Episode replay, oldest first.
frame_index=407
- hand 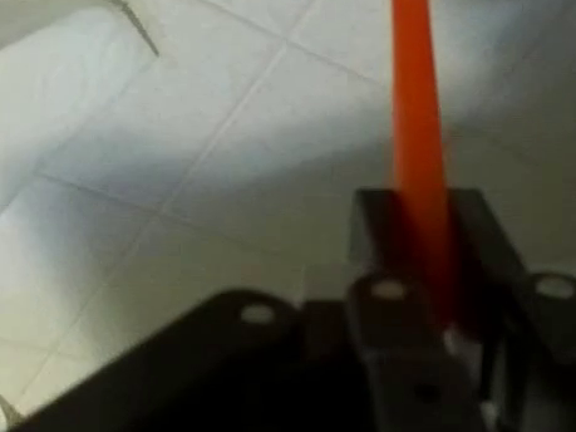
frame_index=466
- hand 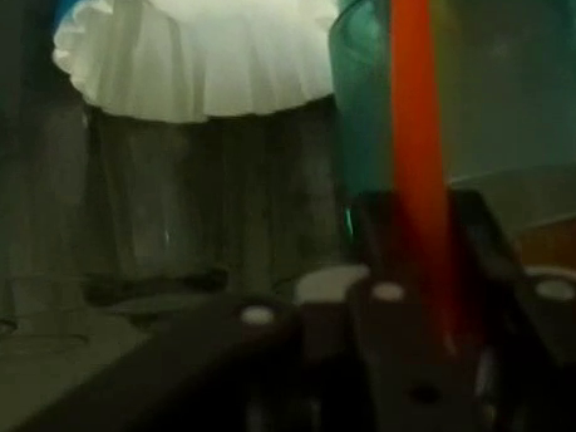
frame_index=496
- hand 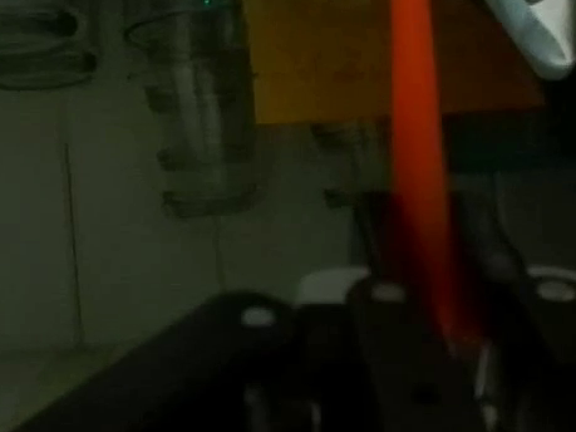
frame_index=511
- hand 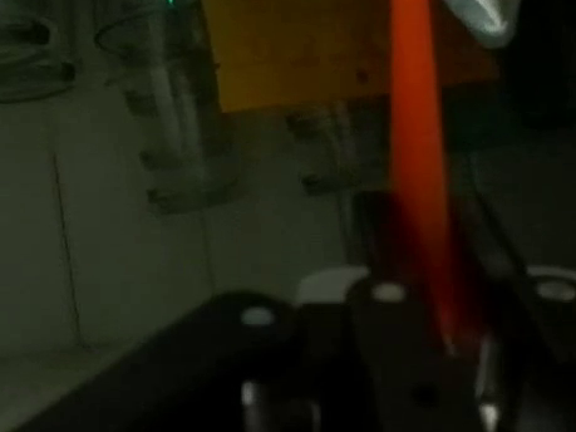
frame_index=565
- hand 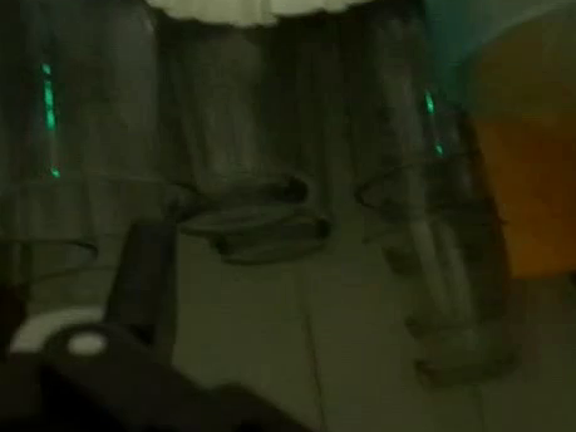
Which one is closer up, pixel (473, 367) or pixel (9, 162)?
pixel (9, 162)

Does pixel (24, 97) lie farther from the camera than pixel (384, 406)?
No.

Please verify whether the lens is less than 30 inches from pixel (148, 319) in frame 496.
Yes.

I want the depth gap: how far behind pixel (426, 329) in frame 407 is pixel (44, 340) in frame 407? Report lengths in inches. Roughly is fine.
14

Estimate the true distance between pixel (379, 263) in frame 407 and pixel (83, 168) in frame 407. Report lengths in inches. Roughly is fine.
11

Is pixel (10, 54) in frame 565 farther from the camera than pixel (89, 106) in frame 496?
No.

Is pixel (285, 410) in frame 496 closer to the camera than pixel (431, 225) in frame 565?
Yes.

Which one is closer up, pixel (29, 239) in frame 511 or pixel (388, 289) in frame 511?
pixel (388, 289) in frame 511

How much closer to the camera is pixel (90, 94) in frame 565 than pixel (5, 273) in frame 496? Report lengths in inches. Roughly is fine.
7

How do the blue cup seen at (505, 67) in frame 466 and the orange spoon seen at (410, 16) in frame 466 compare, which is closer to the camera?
orange spoon

